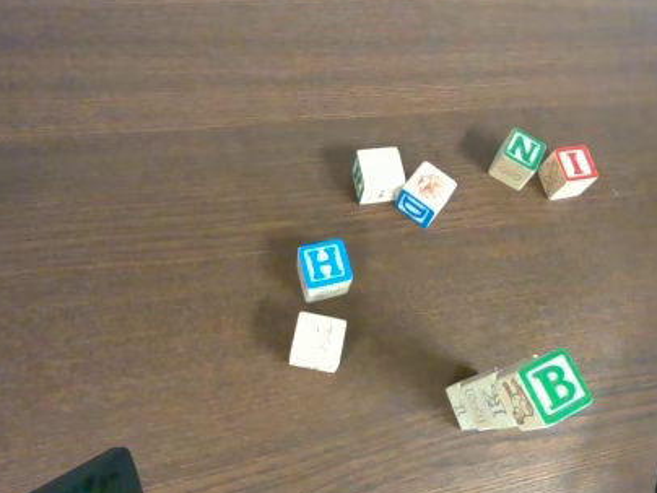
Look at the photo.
Q: Set the gripper width for the green-lettered cube at (522, 150): how wide is it? Use m. Leave out the unit.
A: 0.033
